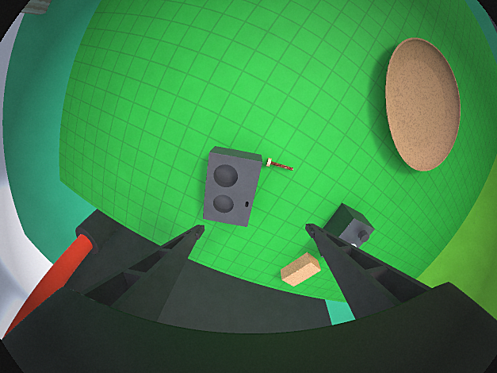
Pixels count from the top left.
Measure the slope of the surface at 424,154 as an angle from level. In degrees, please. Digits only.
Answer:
25
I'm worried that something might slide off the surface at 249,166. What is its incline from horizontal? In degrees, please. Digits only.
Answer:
0
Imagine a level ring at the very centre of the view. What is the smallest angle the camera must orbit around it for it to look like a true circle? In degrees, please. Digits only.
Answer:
25
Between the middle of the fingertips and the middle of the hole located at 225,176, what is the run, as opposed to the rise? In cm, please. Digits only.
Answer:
4
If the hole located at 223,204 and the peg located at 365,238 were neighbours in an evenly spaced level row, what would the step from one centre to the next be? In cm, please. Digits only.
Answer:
23
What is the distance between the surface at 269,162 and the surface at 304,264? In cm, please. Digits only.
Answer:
21
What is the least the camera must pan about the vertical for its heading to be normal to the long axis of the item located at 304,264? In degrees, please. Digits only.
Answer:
47
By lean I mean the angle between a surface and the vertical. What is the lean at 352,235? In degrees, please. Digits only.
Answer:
90
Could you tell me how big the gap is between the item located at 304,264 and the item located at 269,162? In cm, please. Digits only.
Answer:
17
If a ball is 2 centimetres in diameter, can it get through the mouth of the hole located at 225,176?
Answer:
Yep
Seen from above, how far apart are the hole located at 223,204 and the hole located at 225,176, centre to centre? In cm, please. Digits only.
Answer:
4
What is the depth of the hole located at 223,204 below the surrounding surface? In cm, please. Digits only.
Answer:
1
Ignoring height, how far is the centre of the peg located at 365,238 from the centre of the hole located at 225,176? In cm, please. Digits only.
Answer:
23
